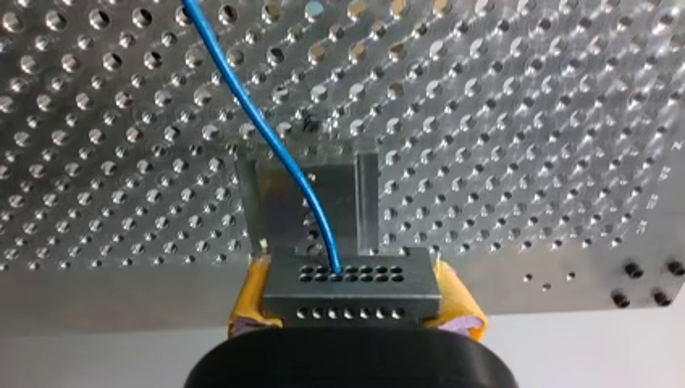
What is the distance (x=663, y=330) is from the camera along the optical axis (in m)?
0.396

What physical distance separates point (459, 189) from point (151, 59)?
184 mm

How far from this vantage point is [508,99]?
26.0cm

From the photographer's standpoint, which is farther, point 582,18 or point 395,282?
point 582,18

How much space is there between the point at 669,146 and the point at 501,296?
5.64 inches

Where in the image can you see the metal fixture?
(312, 207)

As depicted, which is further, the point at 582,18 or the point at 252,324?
the point at 582,18

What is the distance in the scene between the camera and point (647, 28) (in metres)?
0.239

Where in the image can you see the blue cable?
(267, 138)

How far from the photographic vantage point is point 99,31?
231mm

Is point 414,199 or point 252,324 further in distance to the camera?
point 414,199

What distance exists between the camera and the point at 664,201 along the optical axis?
0.304 m

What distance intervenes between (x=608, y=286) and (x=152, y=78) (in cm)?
32.8

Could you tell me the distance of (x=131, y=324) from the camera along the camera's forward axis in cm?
35.4

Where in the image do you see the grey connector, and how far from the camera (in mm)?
[353, 285], 114 mm

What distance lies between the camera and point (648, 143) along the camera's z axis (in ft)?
0.914

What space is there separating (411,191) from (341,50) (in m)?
0.095

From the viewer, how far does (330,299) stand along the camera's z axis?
0.111 meters

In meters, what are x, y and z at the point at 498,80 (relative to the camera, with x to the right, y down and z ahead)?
(0.080, -0.066, 0.253)

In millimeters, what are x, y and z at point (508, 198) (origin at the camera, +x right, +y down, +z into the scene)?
(100, -6, 299)
